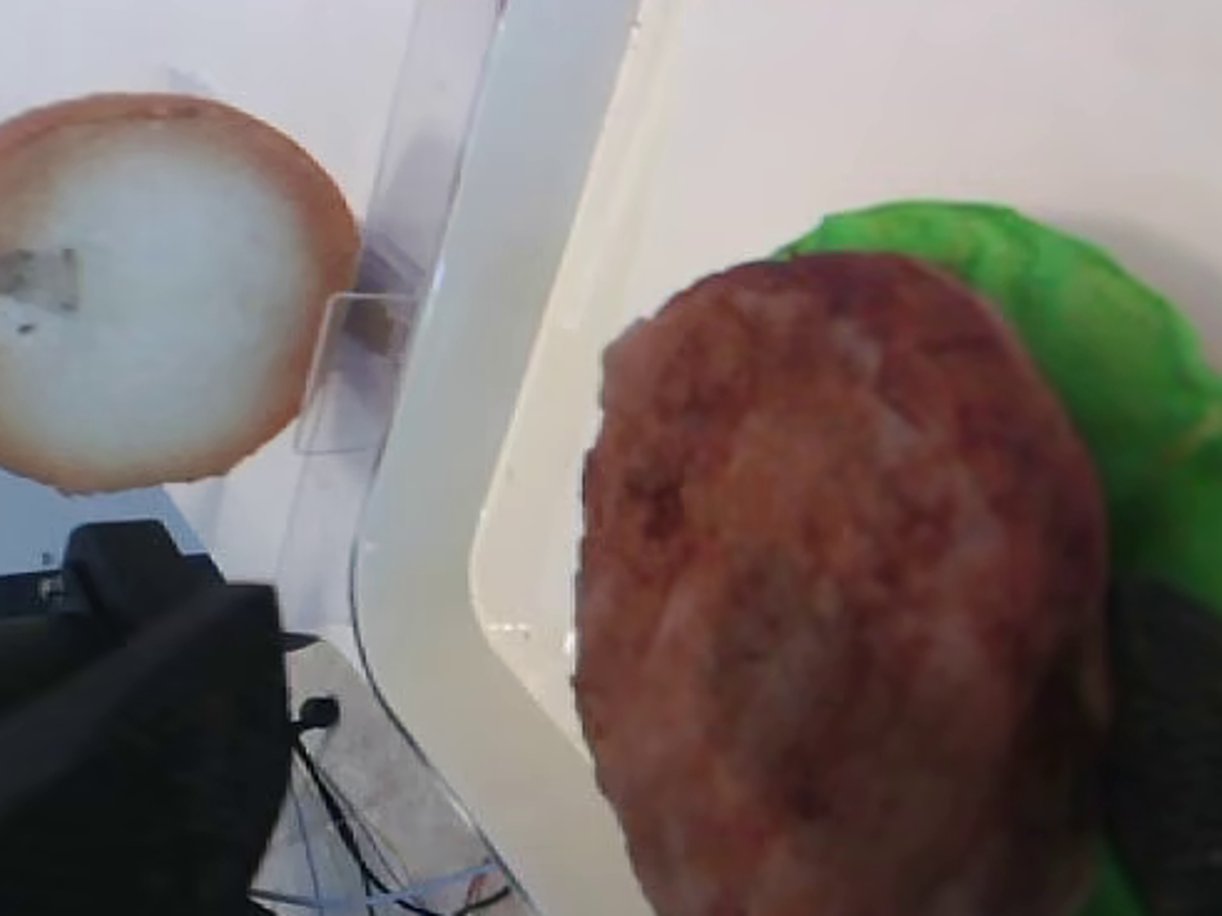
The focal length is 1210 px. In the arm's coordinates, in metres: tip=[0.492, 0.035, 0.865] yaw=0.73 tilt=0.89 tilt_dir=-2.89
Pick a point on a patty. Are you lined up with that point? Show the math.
Patty: at (842, 698)
Where the gripper would land if it went straight down: (725, 650)
Gap right in the picture: about 0.014 m
Gap up in the picture: about -0.003 m
Picture right, in the arm's axes = (cos(yaw), sin(yaw)) = (cos(0.73), sin(0.73)) = (0.745, 0.667)
Picture up, in the arm's axes = (-sin(yaw), cos(yaw)) = (-0.667, 0.745)
Move = gap right * picture right + gap up * picture up = 0.014 * (0.745, 0.667) + (-0.003) * (-0.667, 0.745) = (0.012, 0.007) m
New position = tip + move = (0.492, 0.035) + (0.012, 0.007) = (0.504, 0.042) m
Distance to move = sqrt(0.012^2 + 0.007^2) = 0.014 m
Lined up (within 0.02 m)? 0.014 < 0.02, so yes
